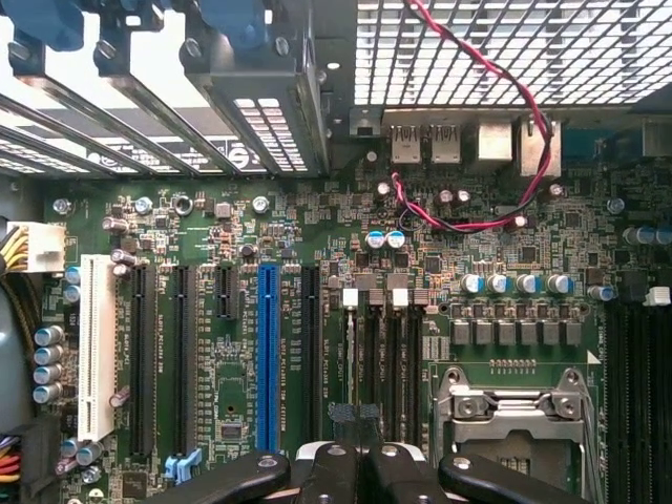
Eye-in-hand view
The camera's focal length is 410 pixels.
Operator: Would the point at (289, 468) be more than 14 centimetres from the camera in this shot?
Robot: no
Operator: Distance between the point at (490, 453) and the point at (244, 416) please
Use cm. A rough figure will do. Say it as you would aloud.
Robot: twelve centimetres
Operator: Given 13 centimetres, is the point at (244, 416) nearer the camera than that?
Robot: no
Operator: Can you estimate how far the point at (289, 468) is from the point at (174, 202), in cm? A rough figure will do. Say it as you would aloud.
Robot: fifteen centimetres
